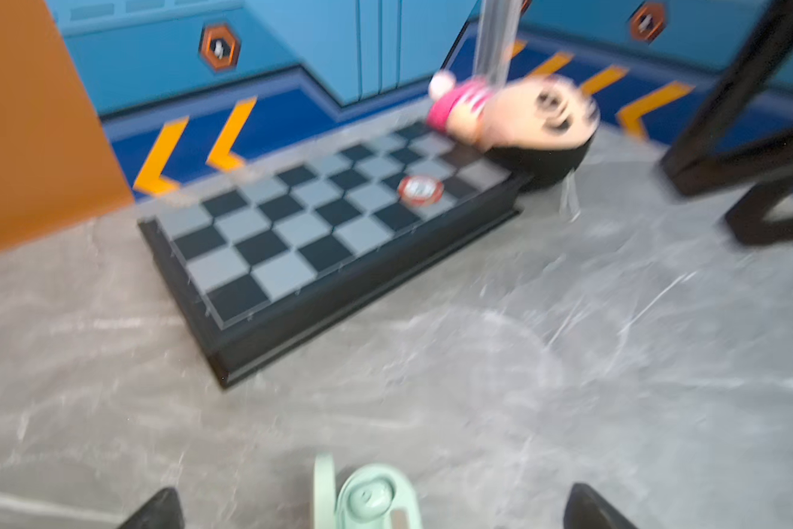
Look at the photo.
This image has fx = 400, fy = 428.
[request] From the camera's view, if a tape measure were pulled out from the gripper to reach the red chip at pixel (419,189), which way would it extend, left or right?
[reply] right
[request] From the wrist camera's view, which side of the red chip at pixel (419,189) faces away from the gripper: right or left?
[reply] right
